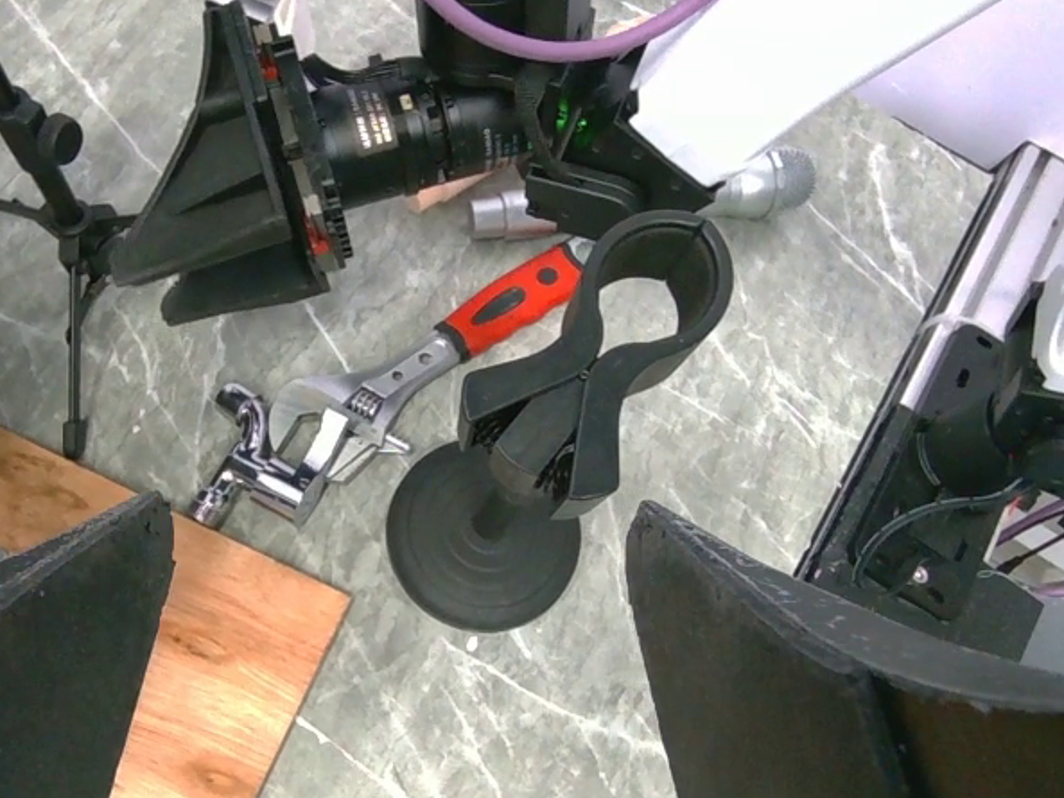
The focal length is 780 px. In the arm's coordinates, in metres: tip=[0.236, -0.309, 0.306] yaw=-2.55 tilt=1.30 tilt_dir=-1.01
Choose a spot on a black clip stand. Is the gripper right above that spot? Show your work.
Black clip stand: pixel (43, 137)
Going straight down, the gripper lands at: (364, 670)
Gap right in the picture ≈ -0.158 m
Gap up in the picture ≈ 0.212 m
Picture right, in the arm's axes = (cos(yaw), sin(yaw)) = (cos(-2.55), sin(-2.55)) = (-0.830, -0.558)
Picture up, in the arm's axes = (-sin(yaw), cos(yaw)) = (0.558, -0.830)
Move = gap right * picture right + gap up * picture up = -0.158 * (-0.830, -0.558) + 0.212 * (0.558, -0.830) = (0.249, -0.088) m
New position = tip + move = (0.236, -0.309) + (0.249, -0.088) = (0.485, -0.397) m
Length of the move = sqrt(0.249^2 + (-0.088)^2) = 0.264 m
Lined up (within 0.02 m)? 0.264 >= 0.02, so no
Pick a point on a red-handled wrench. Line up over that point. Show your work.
Red-handled wrench: pixel (519, 298)
Going straight down, the gripper lands at: (364, 670)
Gap right in the picture ≈ 0.085 m
Gap up in the picture ≈ 0.221 m
Picture right, in the arm's axes = (cos(yaw), sin(yaw)) = (cos(-2.55), sin(-2.55)) = (-0.830, -0.558)
Picture up, in the arm's axes = (-sin(yaw), cos(yaw)) = (0.558, -0.830)
Move = gap right * picture right + gap up * picture up = 0.085 * (-0.830, -0.558) + 0.221 * (0.558, -0.830) = (0.053, -0.231) m
New position = tip + move = (0.236, -0.309) + (0.053, -0.231) = (0.289, -0.540) m
Length of the move = sqrt(0.053^2 + (-0.231)^2) = 0.237 m
Lined up to begin with (within 0.02 m)? 0.237 >= 0.02, so no
